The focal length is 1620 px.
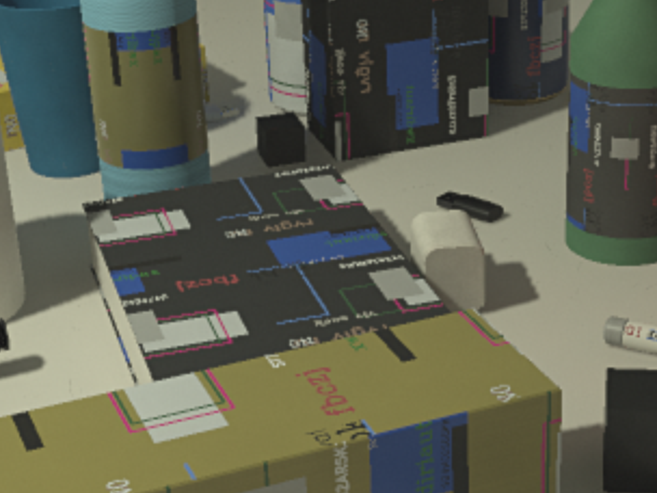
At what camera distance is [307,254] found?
0.762 metres

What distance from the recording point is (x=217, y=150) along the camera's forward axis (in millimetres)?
984

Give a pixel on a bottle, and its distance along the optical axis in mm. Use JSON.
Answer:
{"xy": [139, 22], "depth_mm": 821}

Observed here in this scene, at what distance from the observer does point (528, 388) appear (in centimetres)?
58.2

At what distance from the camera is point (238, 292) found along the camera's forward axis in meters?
0.729

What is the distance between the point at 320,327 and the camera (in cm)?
69.5

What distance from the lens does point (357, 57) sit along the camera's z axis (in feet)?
3.065

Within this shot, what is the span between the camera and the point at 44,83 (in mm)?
923

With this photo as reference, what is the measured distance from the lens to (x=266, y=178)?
2.781 feet

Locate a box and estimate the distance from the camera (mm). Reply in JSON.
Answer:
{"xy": [247, 491], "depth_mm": 546}
